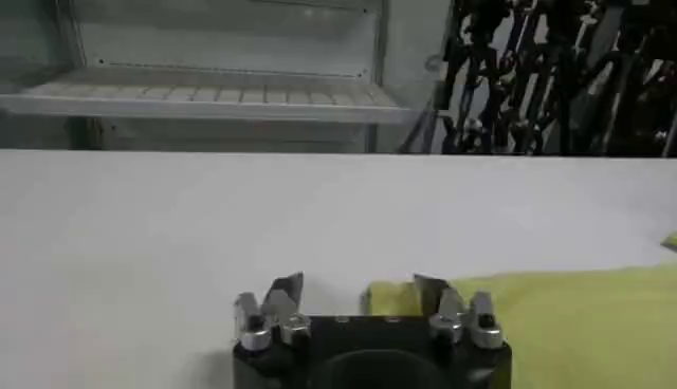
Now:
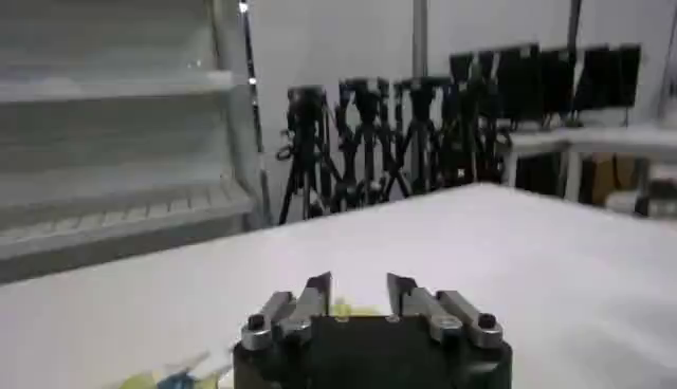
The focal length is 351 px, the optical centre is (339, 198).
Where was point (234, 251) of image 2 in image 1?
[459, 177]
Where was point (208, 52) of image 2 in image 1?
out of view
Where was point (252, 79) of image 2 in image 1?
out of view
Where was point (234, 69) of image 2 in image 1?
out of view
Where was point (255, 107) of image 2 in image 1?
out of view
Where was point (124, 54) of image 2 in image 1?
out of view
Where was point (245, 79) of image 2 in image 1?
out of view
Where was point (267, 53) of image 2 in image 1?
out of view
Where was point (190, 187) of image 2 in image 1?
[327, 82]
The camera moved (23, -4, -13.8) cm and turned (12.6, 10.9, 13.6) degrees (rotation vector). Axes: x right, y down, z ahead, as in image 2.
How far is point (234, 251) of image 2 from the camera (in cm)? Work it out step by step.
Same point in image 1: (459, 177)
Lens distortion: small
Without the rotation = (459, 177) rotated by (-12.6, -10.9, -13.6) degrees = (390, 234)
Parallax in x = 390 - 234 = 156 px
Pixels from centre = 390 - 339 = 51 px
Depth = (focal length * move right - pixels from centre * move ahead) / parallax = (351 * 23 - 51 * (-13.8)) / 156 = (8073 - (-703.8)) / 156 = 8776.8 / 156 = 56.3 cm
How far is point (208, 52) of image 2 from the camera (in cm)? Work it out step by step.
Same point in image 1: out of view, so can't triangulate
Estimated depth ~ 129.1 cm
